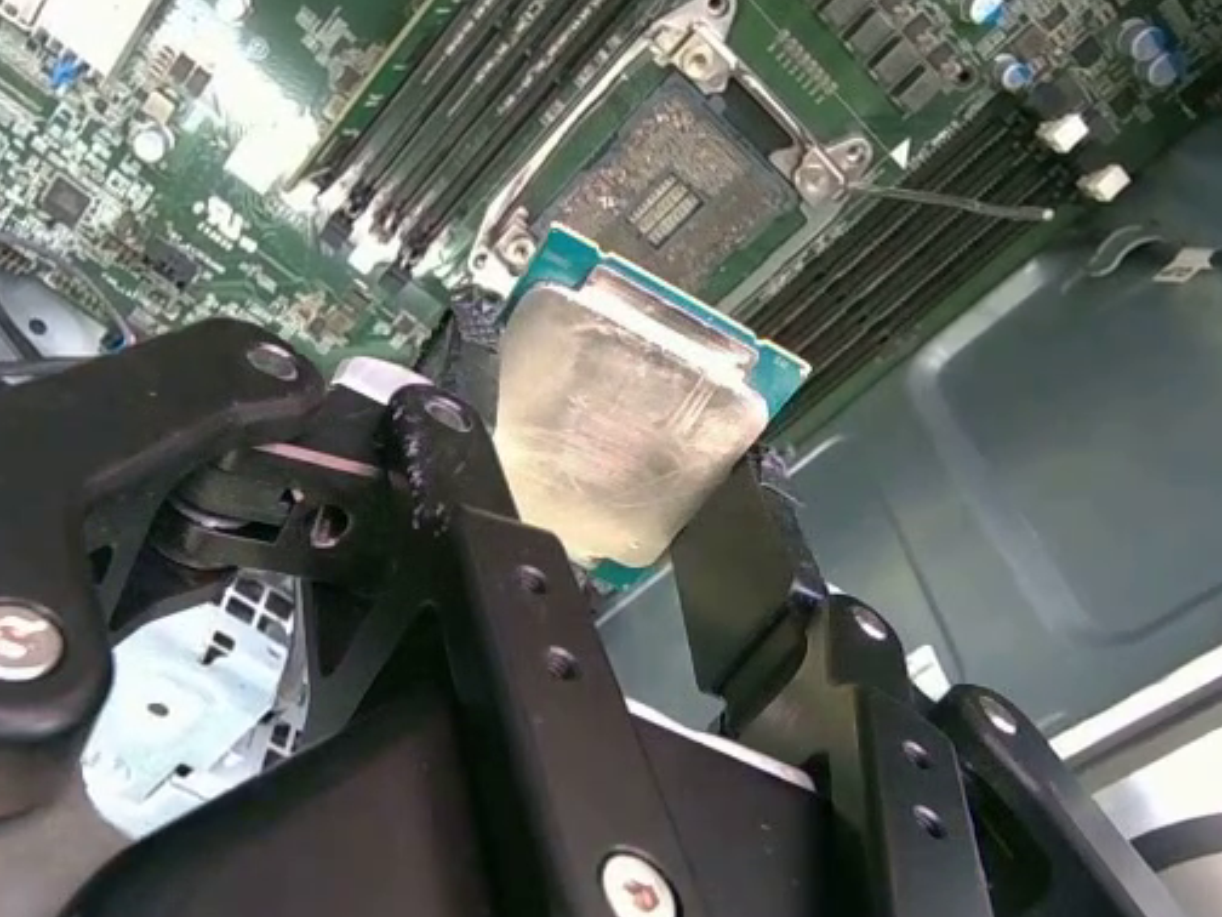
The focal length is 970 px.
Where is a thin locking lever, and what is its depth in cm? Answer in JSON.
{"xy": [954, 202], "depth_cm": 26.9}
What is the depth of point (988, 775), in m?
0.104
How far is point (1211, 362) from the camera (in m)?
0.220
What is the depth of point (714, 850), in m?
0.078
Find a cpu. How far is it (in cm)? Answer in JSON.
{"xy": [626, 401], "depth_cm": 14.3}
